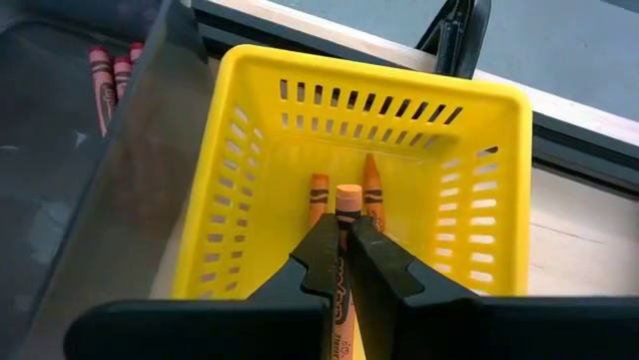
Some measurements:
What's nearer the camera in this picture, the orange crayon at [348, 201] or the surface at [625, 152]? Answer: Of the orange crayon at [348, 201] and the surface at [625, 152], the one in front from the camera's view is the orange crayon at [348, 201].
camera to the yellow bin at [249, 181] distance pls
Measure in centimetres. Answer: Looking through the camera, the yellow bin at [249, 181] is about 14.8 cm away.
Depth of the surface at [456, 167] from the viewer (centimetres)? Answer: The distance between the lens and the surface at [456, 167] is 15.3 cm.
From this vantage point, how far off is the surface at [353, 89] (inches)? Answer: Relative to the camera, the surface at [353, 89] sits at a depth of 5.0 in.
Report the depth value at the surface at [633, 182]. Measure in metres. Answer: The surface at [633, 182] sits 0.159 m from the camera.
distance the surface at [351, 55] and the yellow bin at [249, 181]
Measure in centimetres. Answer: Measured in 3D, the distance from the surface at [351, 55] to the yellow bin at [249, 181] is 8.1 cm.
